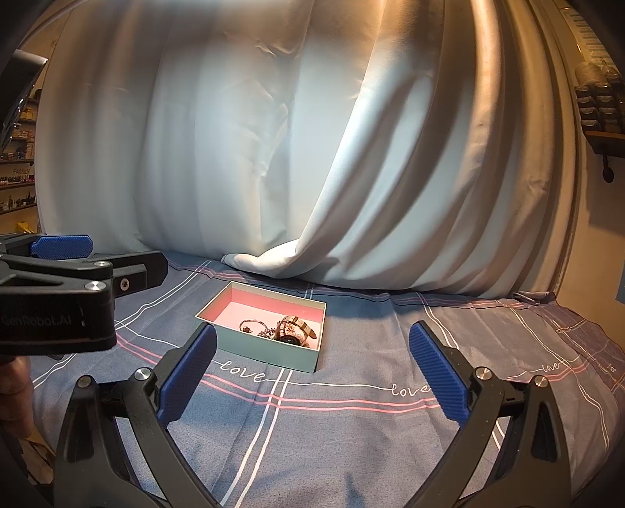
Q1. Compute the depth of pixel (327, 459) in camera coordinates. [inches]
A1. 7.3in

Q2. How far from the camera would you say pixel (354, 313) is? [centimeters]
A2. 50.8cm

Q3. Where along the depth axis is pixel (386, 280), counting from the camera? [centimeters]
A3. 55.7cm

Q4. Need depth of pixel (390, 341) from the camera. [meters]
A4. 0.415m

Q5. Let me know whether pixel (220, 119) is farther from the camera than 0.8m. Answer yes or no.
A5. No

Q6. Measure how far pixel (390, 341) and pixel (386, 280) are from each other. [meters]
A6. 0.176m

